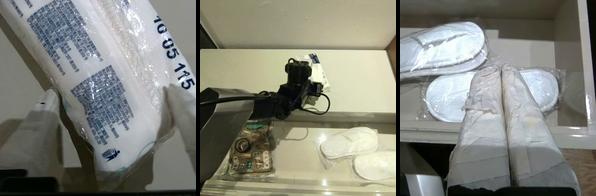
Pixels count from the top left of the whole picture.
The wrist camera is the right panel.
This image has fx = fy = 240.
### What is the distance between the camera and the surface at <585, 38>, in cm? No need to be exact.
37 centimeters.

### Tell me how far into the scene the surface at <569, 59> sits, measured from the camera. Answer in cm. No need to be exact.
43 centimeters.

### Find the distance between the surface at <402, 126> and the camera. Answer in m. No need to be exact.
0.31 meters.

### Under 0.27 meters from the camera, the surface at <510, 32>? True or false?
False.

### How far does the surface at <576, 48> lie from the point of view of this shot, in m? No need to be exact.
0.39 meters.

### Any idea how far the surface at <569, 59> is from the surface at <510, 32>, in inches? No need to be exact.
7 inches.

